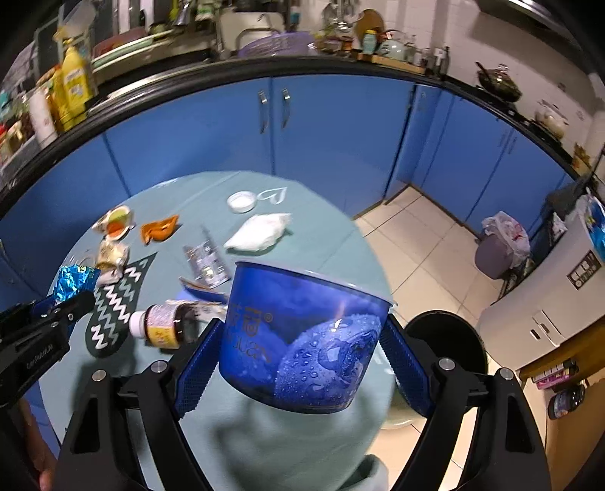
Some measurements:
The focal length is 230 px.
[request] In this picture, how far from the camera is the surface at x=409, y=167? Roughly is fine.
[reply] 121 cm
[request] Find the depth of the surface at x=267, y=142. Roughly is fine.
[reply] 53 cm
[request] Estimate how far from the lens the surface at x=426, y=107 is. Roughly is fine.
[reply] 87 cm
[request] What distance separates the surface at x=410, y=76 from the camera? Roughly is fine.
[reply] 65 cm
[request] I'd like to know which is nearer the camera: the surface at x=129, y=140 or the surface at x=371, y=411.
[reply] The surface at x=371, y=411
